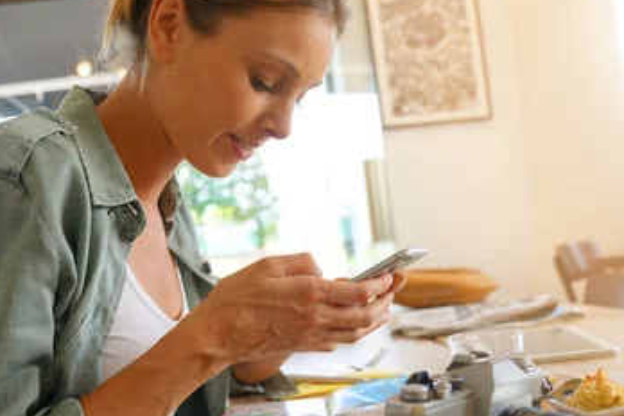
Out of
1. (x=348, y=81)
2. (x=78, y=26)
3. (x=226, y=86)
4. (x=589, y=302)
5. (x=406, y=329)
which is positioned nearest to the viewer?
(x=226, y=86)

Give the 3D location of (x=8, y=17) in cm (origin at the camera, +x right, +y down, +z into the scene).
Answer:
(-181, -114, 494)

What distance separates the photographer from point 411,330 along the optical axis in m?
1.72

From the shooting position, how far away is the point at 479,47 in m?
4.10

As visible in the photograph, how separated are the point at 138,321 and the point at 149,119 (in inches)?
11.6

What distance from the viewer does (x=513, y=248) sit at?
13.6 feet

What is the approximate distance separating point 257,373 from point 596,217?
326cm

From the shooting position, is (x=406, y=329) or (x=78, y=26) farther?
(x=78, y=26)

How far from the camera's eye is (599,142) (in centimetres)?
413

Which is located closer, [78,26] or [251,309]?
[251,309]

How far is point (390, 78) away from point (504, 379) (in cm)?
343

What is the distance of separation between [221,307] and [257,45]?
370 millimetres

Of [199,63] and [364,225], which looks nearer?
[199,63]

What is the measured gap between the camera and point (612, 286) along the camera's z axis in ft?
6.59

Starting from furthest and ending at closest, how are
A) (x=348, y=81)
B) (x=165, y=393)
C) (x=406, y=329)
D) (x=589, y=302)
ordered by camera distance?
1. (x=348, y=81)
2. (x=589, y=302)
3. (x=406, y=329)
4. (x=165, y=393)

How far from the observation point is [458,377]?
26.4 inches

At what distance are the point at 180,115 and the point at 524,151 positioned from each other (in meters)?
3.32

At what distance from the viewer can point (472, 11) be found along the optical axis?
4.10 metres

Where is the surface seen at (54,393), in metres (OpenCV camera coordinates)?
(-0.27, 0.20, 0.86)

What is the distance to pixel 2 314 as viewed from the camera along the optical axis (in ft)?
2.49

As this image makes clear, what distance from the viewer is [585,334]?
1.37 m

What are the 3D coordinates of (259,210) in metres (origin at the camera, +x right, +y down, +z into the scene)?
(-0.29, 0.02, 4.54)

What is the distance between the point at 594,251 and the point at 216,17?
2663 mm
